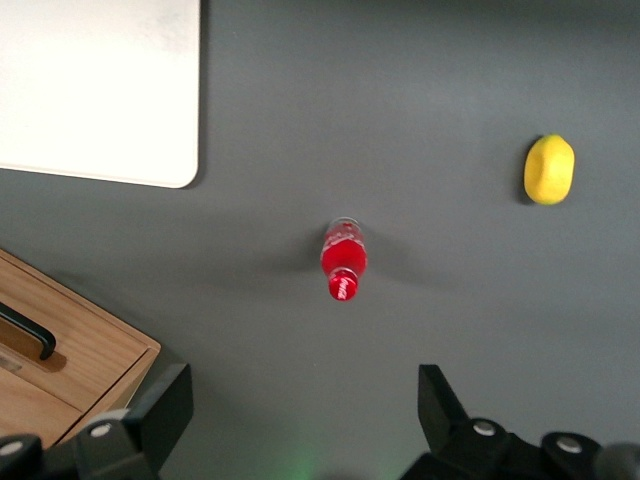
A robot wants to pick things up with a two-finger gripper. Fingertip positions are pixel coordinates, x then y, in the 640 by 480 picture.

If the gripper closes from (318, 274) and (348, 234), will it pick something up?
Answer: No

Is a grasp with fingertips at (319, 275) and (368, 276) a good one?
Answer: Yes

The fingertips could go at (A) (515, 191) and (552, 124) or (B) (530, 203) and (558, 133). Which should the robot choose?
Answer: B

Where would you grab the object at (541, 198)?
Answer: [[517, 156], [574, 182]]

